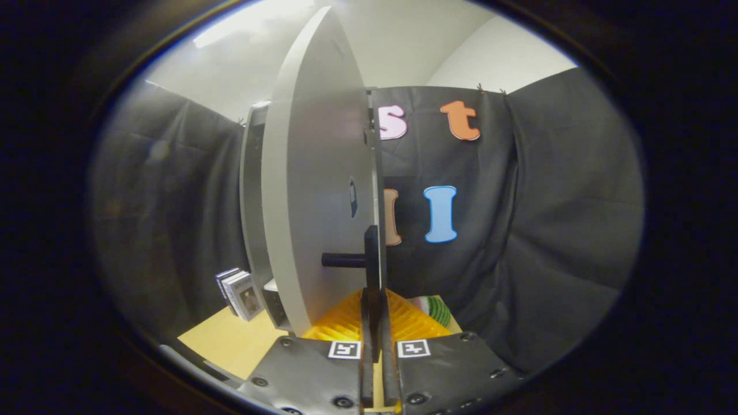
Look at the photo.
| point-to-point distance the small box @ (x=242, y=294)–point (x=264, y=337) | 23.6 cm |
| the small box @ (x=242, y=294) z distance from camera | 59.9 cm |
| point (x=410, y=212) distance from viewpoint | 79.4 cm |
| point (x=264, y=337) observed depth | 50.7 cm |
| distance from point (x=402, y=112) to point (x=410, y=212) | 52.4 cm |
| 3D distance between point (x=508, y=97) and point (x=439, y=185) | 69.2 cm |
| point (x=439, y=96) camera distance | 67.6 cm |
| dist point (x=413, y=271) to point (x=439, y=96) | 95.9 cm |
